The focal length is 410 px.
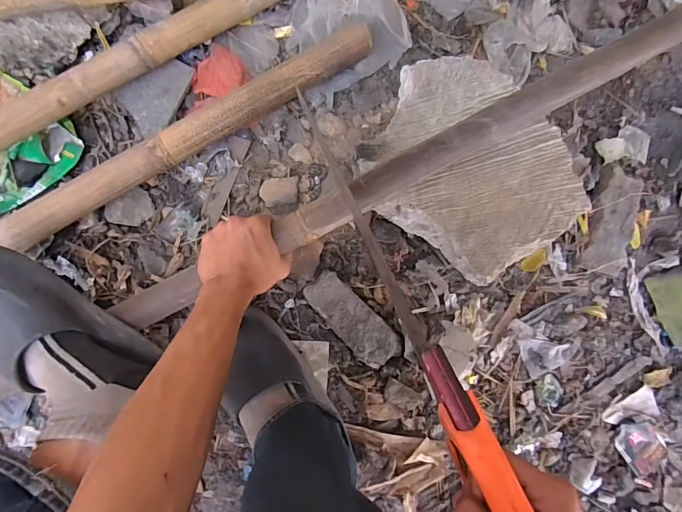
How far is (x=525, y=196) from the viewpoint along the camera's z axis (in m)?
0.563

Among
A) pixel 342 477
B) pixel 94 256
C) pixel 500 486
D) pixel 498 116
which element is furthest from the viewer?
pixel 94 256

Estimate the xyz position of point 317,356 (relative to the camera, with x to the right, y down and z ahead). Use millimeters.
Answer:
(-34, 144, 596)

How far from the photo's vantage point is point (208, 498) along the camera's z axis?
580 millimetres

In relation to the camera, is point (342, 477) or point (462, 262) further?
point (462, 262)

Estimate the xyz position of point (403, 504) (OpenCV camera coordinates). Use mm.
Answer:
(91, 368, 617)

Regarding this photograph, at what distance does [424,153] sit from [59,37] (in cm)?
52.8

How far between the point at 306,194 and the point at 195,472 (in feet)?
1.291

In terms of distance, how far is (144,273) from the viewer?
581 mm

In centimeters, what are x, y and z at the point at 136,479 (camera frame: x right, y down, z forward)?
(-13.9, 15.2, 27.8)

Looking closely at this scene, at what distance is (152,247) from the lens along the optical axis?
1.901 ft

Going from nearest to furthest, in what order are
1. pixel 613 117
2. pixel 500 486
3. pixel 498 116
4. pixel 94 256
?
pixel 500 486, pixel 498 116, pixel 94 256, pixel 613 117

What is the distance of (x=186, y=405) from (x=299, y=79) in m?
0.431

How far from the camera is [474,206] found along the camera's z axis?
0.552m

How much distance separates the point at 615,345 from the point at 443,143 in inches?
17.68

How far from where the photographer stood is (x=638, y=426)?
26.59 inches

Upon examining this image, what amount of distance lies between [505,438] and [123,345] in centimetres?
56.4

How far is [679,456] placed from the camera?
69.5cm

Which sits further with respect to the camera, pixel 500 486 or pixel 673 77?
pixel 673 77

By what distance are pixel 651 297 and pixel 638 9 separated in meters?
0.452

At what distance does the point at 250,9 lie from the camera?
578 mm

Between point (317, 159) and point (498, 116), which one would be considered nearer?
point (498, 116)

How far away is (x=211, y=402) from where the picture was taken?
0.355 meters
